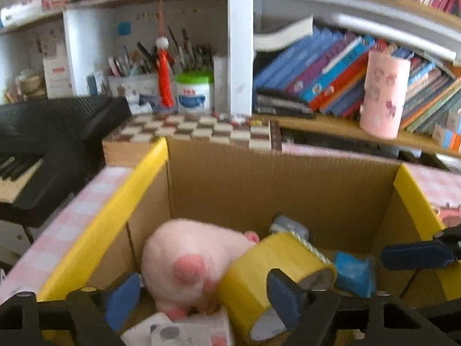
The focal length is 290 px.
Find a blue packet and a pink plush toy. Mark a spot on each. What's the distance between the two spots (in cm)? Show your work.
Blue packet: at (356, 275), depth ≈ 24.0 cm
Pink plush toy: at (186, 256), depth ≈ 19.8 cm
Offset in the image plane ≈ 15.6 cm
Depth offset = 24.0 - 19.8 = 4.2 cm
Straight-line distance = √(offset in the image plane² + depth offset²) = √(15.6² + 4.2²) = 16.2 cm
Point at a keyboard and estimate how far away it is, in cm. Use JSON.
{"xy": [6, 162], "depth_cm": 46.1}
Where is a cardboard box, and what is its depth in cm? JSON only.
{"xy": [347, 201], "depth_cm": 25.3}
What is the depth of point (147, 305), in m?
0.23
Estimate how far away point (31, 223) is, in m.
0.37
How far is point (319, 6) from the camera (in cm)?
53.5
